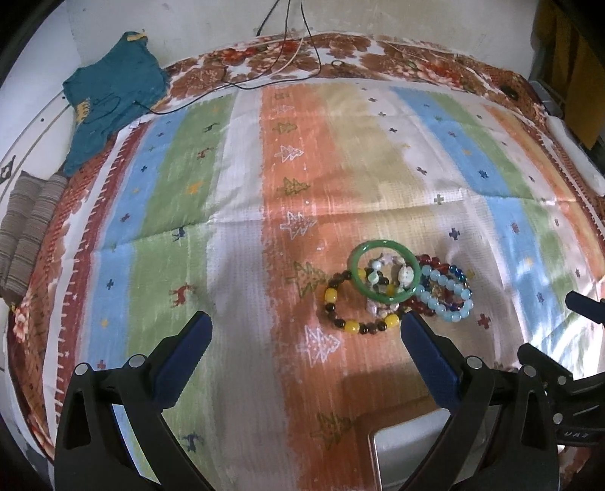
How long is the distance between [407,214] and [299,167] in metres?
0.16

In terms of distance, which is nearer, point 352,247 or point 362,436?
point 362,436

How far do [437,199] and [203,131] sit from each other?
420 mm

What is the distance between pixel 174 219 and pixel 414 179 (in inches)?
13.21

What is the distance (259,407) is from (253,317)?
0.09m

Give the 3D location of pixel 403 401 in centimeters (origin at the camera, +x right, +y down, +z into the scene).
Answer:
(9.1, 14.4, 17.1)

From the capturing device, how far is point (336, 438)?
0.504 ft

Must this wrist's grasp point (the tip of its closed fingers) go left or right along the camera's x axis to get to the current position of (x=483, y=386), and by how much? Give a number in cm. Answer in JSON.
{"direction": "right", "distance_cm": 5.8}

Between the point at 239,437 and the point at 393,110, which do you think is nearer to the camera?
the point at 239,437

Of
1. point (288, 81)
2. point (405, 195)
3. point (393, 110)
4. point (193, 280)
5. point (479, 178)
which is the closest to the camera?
point (193, 280)

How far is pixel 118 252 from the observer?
0.25 metres

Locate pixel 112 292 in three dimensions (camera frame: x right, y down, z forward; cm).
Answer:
(-26.0, 5.8, 22.5)

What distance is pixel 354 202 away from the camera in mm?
278

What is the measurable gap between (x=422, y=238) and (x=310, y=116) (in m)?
0.29

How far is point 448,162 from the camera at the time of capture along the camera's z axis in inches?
12.42

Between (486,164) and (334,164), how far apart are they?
0.988 ft

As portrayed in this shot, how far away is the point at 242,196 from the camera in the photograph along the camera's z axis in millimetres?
287

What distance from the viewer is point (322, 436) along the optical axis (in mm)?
154

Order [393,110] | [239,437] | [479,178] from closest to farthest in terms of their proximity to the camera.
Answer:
1. [239,437]
2. [479,178]
3. [393,110]

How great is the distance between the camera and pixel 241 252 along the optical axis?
0.25m

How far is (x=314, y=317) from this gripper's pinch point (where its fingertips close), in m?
0.09

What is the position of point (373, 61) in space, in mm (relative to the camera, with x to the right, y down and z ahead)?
(207, -581, 524)

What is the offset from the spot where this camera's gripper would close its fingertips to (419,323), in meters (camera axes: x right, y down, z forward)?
(0.052, 0.000, -0.037)

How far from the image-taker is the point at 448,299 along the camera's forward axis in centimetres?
21.6

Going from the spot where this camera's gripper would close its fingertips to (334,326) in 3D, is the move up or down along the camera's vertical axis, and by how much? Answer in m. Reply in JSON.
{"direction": "down", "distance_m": 0.038}

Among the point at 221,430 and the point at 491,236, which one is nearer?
the point at 221,430

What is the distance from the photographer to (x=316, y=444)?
0.488 ft
